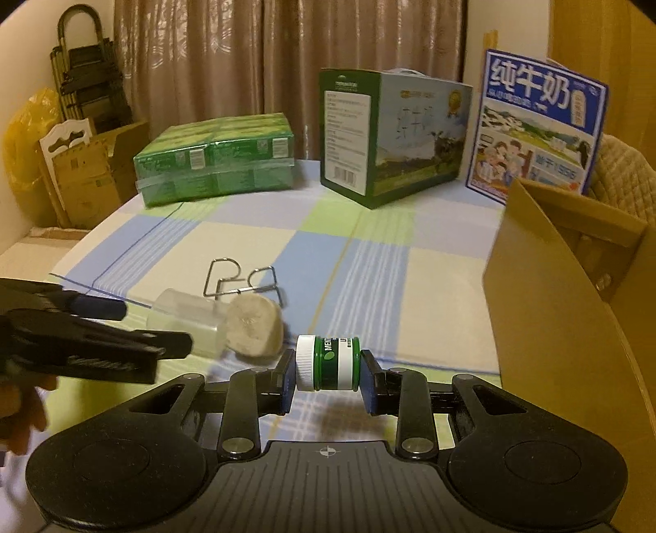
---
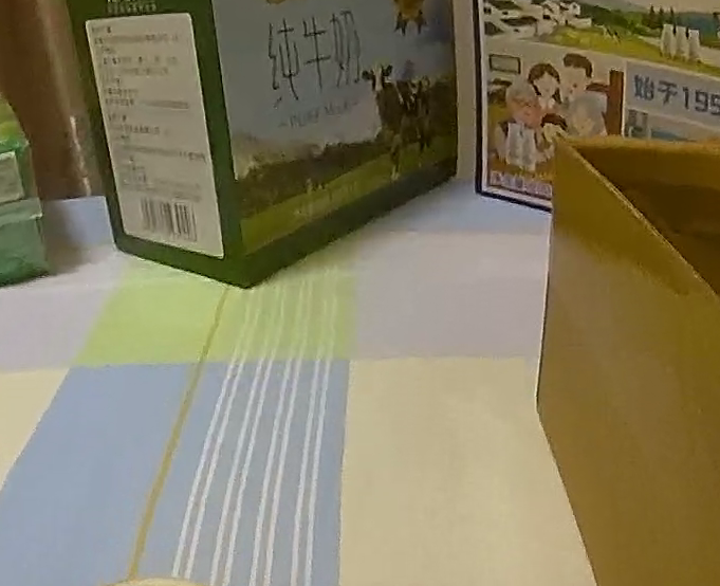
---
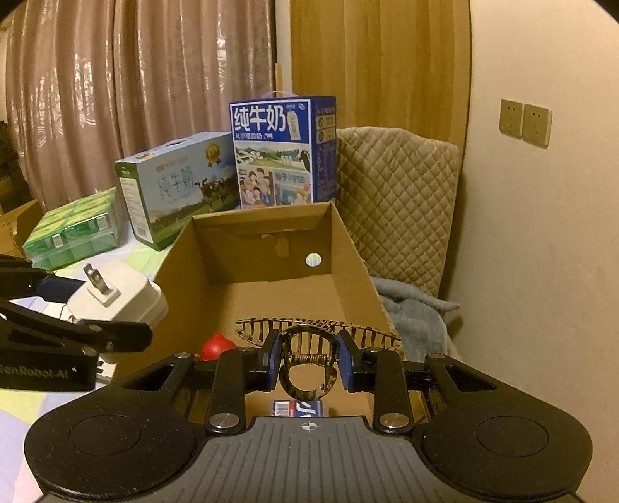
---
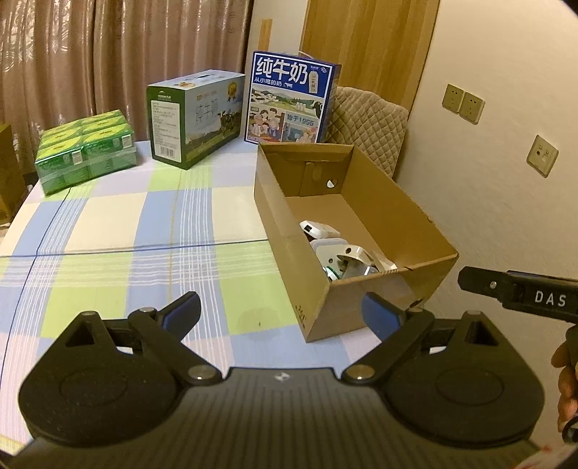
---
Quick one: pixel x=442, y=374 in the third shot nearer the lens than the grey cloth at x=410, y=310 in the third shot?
yes
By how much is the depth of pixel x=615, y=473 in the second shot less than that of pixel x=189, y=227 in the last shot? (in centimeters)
23.2 centimetres
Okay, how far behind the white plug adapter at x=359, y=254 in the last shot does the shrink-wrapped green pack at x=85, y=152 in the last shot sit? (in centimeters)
approx. 11.7 centimetres
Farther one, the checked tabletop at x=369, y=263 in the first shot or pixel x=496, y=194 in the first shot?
pixel x=496, y=194 in the first shot
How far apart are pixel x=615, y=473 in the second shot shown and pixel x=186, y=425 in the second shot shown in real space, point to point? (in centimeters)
approx. 19.5 centimetres
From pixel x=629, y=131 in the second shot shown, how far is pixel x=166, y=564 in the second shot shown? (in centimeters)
approx. 43.5 centimetres
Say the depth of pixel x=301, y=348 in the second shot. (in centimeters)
approx. 41.5 centimetres
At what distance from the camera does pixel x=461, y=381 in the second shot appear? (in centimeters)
approx. 38.7 centimetres
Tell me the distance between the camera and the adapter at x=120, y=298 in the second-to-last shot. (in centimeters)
approx. 15.2 centimetres
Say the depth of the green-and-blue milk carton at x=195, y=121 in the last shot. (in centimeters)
approx. 57.9 centimetres
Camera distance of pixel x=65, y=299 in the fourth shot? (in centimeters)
approx. 31.1 centimetres
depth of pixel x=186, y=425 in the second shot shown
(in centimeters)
approx. 35.2 centimetres
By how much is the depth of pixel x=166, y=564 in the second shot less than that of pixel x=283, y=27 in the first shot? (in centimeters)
71.1 centimetres
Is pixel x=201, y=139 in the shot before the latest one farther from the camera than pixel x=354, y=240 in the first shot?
yes
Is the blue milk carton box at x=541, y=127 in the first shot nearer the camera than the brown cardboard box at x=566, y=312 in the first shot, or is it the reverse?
the brown cardboard box
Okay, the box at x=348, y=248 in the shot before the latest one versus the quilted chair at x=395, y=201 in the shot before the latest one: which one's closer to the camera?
the box
